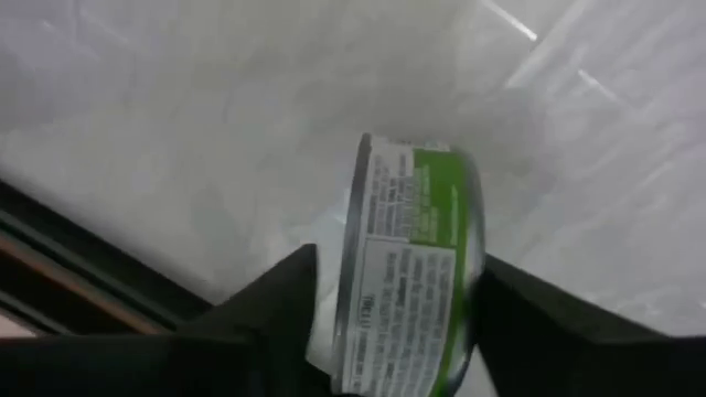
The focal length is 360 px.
Operator: What's the depth to the spot at pixel (472, 133)?
Robot: 14.7 cm
Operator: Work out how far the spot at pixel (303, 202) is from the camera's viewpoint.
Robot: 16.9 cm
Operator: Find the depth of the spot at pixel (395, 249).
Robot: 8.0 cm
Operator: distance from the spot at pixel (303, 202) to the spot at pixel (166, 106)?
Robot: 7.6 cm
Operator: What's the as-the-crow-flies distance from the spot at pixel (472, 133) to the spot at pixel (395, 249)?
Robot: 8.6 cm
Operator: Range to the spot at pixel (166, 106)?
Robot: 16.1 cm
